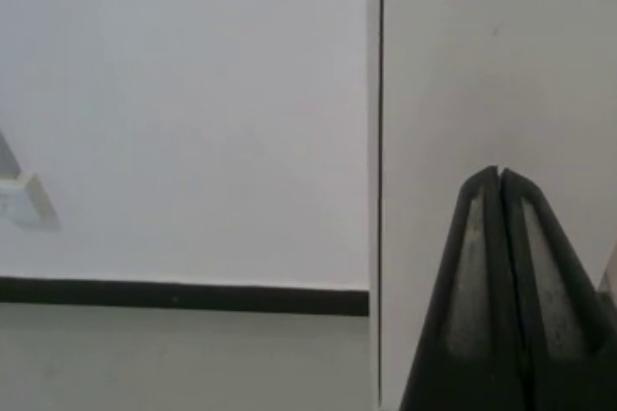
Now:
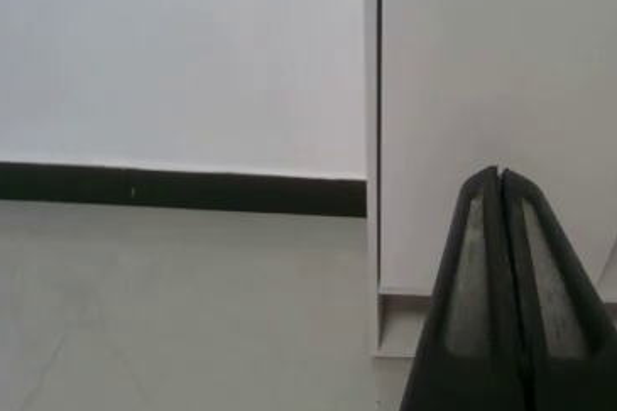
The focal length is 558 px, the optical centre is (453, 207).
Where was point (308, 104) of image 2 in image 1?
[322, 239]
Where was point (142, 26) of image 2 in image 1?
[191, 190]
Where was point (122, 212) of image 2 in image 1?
[167, 313]
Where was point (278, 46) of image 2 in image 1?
[299, 202]
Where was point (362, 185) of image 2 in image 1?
[365, 294]
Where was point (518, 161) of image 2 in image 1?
hidden
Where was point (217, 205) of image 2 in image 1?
[245, 308]
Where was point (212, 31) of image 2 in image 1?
[246, 193]
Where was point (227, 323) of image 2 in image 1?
out of view
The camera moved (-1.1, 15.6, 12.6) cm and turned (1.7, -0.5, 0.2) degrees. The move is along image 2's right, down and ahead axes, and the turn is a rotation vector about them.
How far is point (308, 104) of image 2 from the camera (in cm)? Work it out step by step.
Same point in image 1: (322, 239)
Lens distortion: small
Corrected for the turn = (322, 239) rotated by (-1.7, 0.5, -0.2) degrees = (327, 256)
Parallax in y = 256 − 104 = 152 px
Pixels from centre = 256 − 207 = 49 px
Depth = (focal length × move down − pixels from centre × move ahead) ÷ parallax = (558 × 15.6 − 49 × 12.6) ÷ 152 = (8704.8 − 617.4) ÷ 152 = 8087.4 ÷ 152 = 53.2 cm
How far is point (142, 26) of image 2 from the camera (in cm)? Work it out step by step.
Same point in image 1: (191, 190)
Lens distortion: small
Corrected for the turn = (191, 190) rotated by (-1.7, 0.5, -0.2) degrees = (197, 207)
Parallax in y = 207 − 26 = 181 px
Pixels from centre = 207 − 207 = 0 px
Depth = (focal length × move down − pixels from centre × move ahead) ÷ parallax = (558 × 15.6 − 0 × 12.6) ÷ 181 = (8704.8 − 0) ÷ 181 = 8704.8 ÷ 181 = 48.1 cm
